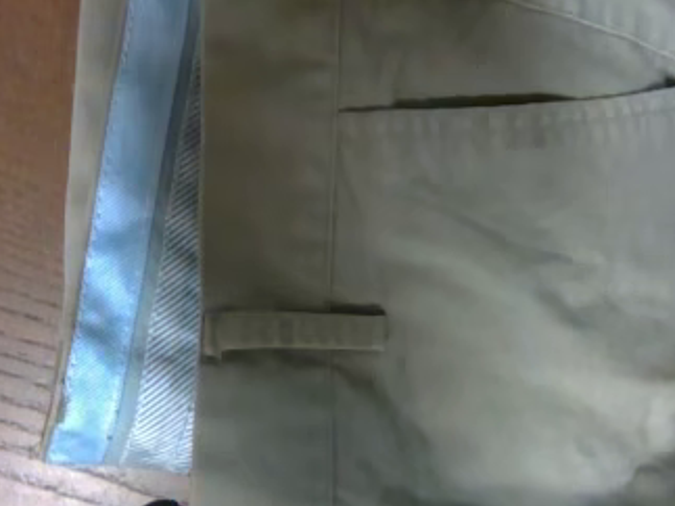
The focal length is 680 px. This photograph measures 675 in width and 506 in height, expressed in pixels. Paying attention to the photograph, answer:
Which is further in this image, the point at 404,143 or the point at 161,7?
the point at 404,143

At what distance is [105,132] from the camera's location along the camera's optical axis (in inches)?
8.45

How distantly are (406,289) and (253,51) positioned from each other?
0.093 metres

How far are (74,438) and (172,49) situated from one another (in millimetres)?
122

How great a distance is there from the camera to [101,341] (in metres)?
0.217

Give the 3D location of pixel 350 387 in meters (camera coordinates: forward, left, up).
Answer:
(0.237, -0.005, -0.047)

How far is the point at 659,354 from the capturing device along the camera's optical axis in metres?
0.263

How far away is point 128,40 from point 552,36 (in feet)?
0.471

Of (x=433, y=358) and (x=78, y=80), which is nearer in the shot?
(x=78, y=80)

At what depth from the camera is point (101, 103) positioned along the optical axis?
214 millimetres

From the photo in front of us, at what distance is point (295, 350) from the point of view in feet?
0.760

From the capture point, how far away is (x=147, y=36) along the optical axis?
0.705ft

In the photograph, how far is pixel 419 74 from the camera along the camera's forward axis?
237 millimetres

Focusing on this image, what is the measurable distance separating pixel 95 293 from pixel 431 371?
0.113 meters

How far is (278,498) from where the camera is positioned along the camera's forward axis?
229mm

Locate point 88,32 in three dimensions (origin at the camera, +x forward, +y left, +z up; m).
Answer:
(0.212, 0.070, 0.063)

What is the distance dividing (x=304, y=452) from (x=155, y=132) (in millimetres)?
113

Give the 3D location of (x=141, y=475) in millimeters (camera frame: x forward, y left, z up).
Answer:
(226, 62, -72)

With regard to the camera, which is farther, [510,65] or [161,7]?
[510,65]

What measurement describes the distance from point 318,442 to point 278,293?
2.07 inches

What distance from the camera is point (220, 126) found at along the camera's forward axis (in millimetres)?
224
